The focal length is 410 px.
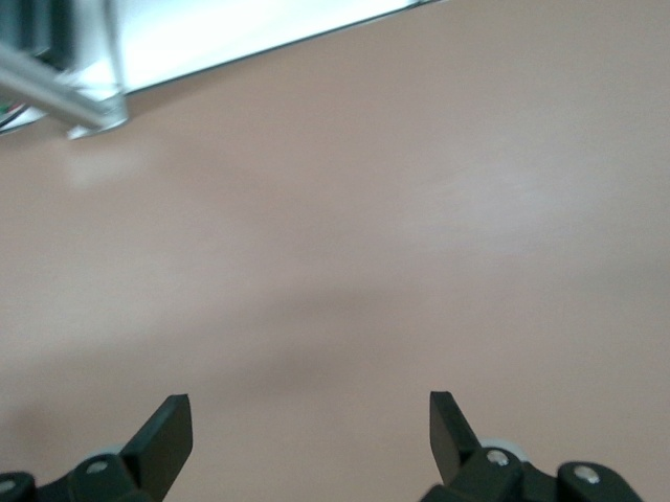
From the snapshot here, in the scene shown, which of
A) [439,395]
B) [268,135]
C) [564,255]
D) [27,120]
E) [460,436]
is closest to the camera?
[460,436]

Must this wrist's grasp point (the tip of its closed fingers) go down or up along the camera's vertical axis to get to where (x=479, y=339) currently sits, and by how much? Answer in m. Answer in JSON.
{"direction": "down", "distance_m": 0.046}

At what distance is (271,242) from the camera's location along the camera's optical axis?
531mm

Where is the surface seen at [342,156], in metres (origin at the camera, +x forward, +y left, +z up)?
(0.516, -0.007, 0.123)

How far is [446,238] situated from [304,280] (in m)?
0.187

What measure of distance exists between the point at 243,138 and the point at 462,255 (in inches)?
12.60

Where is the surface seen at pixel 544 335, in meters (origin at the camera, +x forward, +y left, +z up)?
(0.479, -0.246, -0.098)

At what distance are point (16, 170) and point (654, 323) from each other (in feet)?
2.847

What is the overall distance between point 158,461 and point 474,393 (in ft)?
1.457

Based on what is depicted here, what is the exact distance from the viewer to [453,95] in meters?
0.494

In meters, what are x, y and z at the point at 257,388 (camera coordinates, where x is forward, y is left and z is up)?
(0.534, 0.107, -0.180)

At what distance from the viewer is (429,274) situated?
50.0 centimetres

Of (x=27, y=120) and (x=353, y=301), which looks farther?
(x=27, y=120)

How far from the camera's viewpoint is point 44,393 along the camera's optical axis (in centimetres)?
57.4

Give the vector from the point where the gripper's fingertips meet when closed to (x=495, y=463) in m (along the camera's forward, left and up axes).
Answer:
(-0.063, -0.051, 0.007)

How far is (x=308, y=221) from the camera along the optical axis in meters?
0.524

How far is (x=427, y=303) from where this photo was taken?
500mm

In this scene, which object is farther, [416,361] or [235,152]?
[235,152]

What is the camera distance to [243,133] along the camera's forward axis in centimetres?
53.6

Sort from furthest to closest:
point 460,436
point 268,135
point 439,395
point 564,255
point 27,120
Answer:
point 27,120, point 268,135, point 564,255, point 439,395, point 460,436

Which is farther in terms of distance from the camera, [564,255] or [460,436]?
[564,255]

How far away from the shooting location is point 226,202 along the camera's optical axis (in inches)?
21.26

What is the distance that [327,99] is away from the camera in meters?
0.519

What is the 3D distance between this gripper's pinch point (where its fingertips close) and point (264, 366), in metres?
0.389

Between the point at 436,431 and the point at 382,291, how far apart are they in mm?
370

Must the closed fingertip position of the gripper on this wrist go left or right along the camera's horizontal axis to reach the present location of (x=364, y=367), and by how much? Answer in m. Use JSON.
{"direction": "right", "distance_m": 0.045}

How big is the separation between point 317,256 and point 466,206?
19.4 cm
